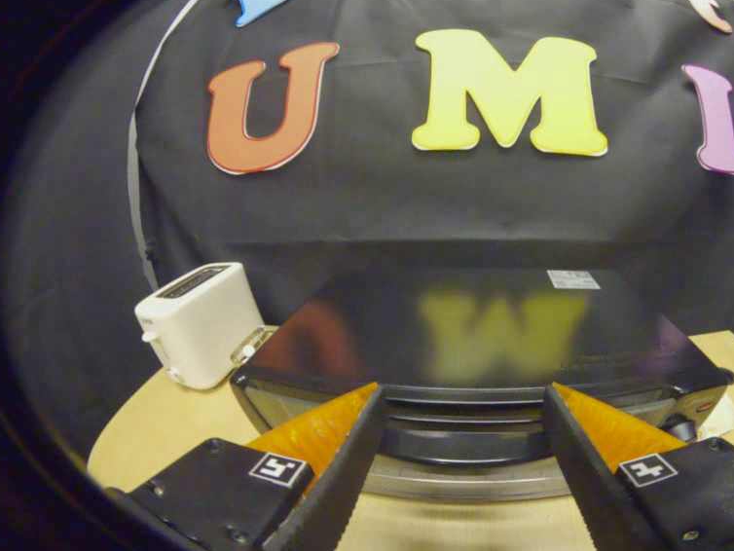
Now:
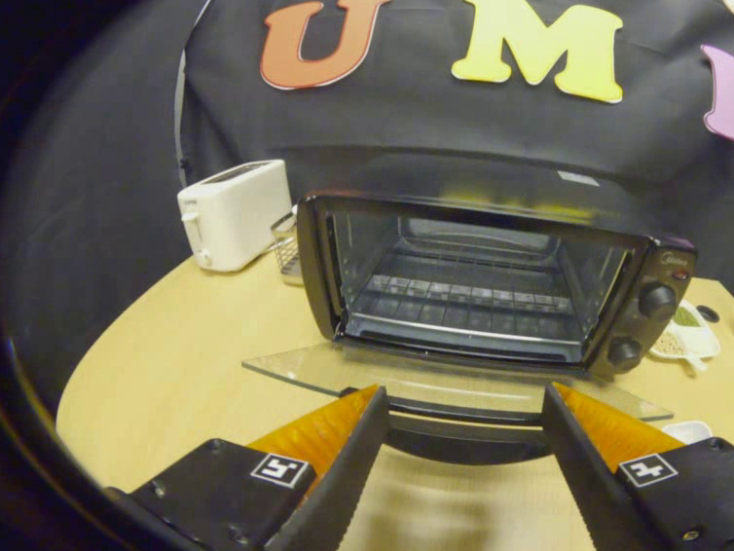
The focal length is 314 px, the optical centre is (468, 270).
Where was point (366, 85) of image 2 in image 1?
[321, 164]
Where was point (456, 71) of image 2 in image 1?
[417, 141]
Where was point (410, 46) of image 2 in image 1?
[363, 112]
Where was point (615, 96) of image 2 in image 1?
[600, 148]
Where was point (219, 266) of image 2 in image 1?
[192, 383]
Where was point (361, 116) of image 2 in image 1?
[318, 204]
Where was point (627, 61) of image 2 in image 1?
[606, 101]
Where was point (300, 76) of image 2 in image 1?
[249, 157]
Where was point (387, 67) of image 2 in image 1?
[341, 141]
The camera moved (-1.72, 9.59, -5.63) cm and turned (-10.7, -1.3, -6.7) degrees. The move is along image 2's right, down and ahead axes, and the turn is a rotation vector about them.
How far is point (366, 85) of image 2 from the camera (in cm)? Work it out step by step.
In image 1: (321, 164)
Lens distortion: too large to triangulate
Estimated depth ≈ 48.3 cm
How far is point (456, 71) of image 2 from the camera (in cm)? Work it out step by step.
In image 1: (417, 141)
Lens distortion: too large to triangulate
Estimated depth ≈ 47.8 cm
